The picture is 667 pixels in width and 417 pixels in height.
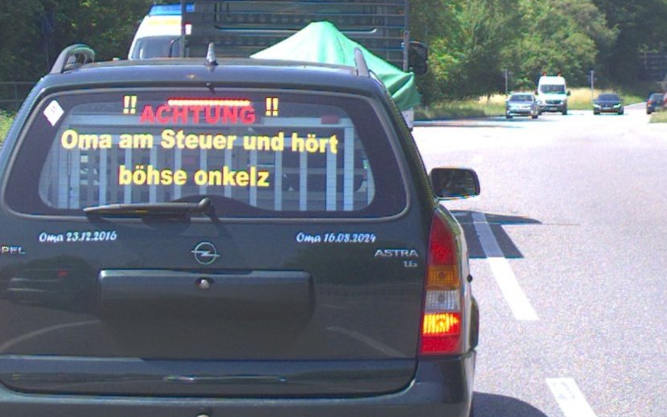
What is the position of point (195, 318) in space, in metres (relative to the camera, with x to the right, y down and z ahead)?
(-0.39, 0.31, 7.90)

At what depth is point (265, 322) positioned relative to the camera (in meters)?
7.95

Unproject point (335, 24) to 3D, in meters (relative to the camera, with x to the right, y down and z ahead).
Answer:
(0.01, -1.52, 23.08)

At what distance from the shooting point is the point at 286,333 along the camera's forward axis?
800cm

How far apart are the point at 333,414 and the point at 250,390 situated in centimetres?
25

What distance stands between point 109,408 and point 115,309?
279 mm

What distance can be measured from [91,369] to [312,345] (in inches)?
25.8

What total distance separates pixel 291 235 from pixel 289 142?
983 mm

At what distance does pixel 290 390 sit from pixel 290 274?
0.33 metres

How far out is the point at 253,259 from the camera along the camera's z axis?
315 inches

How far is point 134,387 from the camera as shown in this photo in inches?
314

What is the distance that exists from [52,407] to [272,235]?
0.80 metres

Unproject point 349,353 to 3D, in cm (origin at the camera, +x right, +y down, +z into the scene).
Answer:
(4, 41, 801)

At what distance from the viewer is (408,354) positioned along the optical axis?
803 cm

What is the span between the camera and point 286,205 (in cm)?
869

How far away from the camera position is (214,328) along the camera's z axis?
801cm

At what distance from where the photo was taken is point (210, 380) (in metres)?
7.96

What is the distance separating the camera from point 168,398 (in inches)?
315
